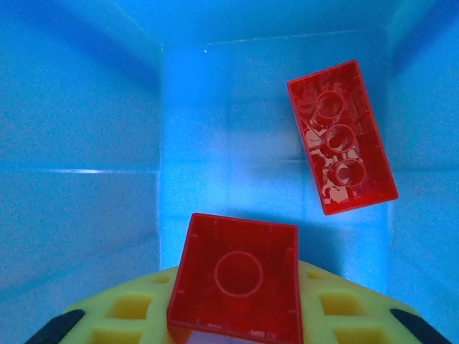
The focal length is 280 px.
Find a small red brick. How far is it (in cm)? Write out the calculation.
Pixel: (237, 276)
Edges: (178, 272), (297, 287)
Span in the image = sqrt((297 - 178)^2 + (287 - 272)^2) = 120 px
Real span ≈ 3.1 cm
Distance from the camera = focal length * real span / span in the image = 280 * 3.1 / 120 = 7.2 cm
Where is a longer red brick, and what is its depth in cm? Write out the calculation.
Pixel: (342, 137)
Edges: (321, 70), (362, 206)
Span in the image = sqrt((362 - 321)^2 + (206 - 70)^2) = 142 px
Real span ≈ 6.4 cm
Distance from the camera = focal length * real span / span in the image = 280 * 6.4 / 142 = 12.6 cm
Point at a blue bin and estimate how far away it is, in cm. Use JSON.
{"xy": [215, 143], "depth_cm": 16.0}
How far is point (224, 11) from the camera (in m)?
0.132
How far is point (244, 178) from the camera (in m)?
0.156
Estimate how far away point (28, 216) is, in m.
0.088
